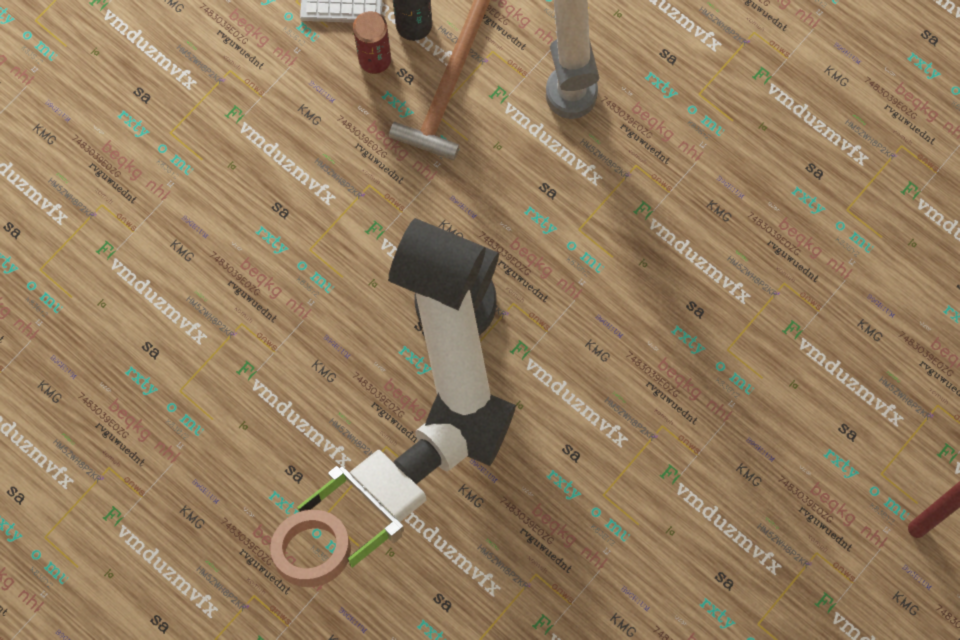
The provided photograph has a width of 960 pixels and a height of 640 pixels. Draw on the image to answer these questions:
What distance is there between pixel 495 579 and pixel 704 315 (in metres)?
0.523

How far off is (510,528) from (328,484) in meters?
0.340

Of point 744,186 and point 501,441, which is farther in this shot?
point 744,186

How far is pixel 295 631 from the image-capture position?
299.3cm

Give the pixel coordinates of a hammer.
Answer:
[444, 92]

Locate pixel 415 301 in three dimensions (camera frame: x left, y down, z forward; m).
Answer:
(0.099, -0.028, 3.092)

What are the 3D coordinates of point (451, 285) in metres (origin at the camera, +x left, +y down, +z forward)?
(0.039, -0.047, 2.724)

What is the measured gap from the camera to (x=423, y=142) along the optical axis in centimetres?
316.9

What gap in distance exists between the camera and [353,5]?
324.3cm

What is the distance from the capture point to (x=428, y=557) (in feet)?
9.911

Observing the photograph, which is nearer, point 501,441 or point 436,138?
point 501,441

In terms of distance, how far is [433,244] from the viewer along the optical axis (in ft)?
8.958

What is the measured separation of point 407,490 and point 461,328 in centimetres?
24.0

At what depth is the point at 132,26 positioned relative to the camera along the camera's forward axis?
128.02 inches

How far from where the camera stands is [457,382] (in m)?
2.808

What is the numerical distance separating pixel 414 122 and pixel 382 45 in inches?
5.65

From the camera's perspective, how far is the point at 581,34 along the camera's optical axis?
2924mm
